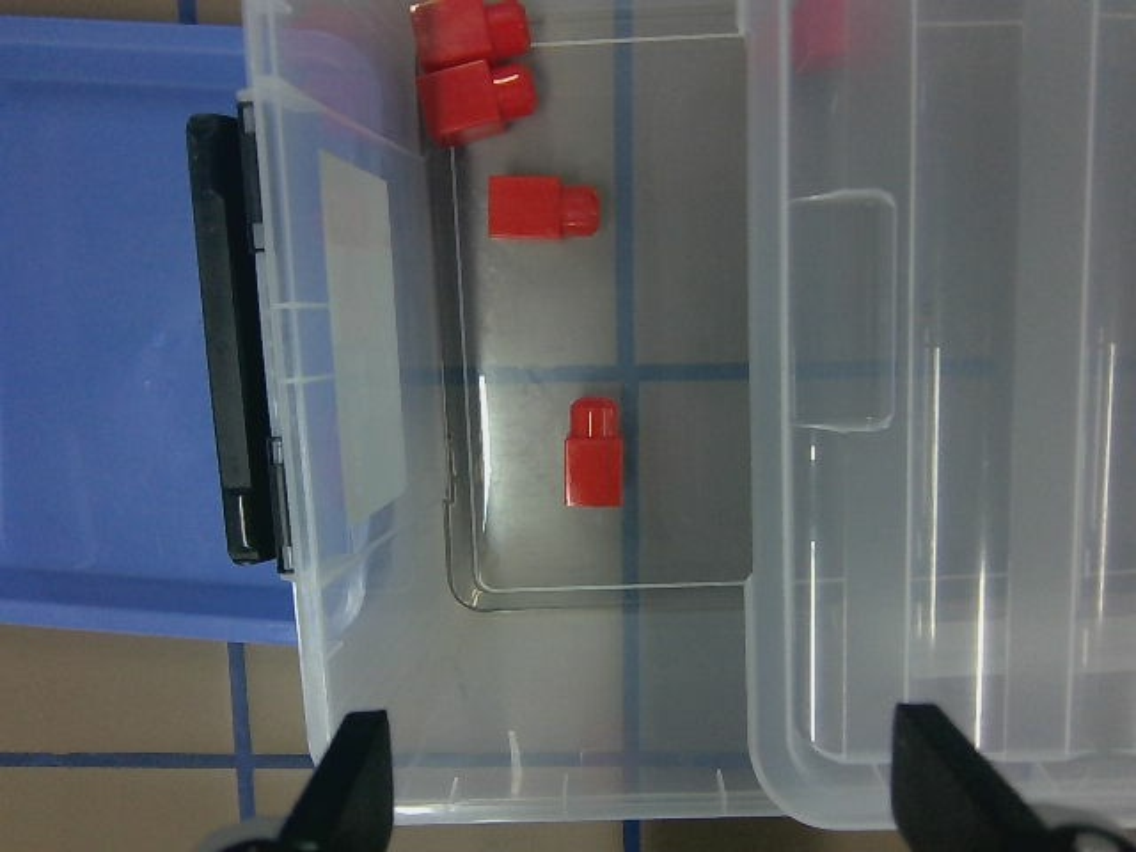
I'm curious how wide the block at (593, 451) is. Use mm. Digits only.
31
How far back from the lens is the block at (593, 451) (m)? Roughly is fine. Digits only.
0.43
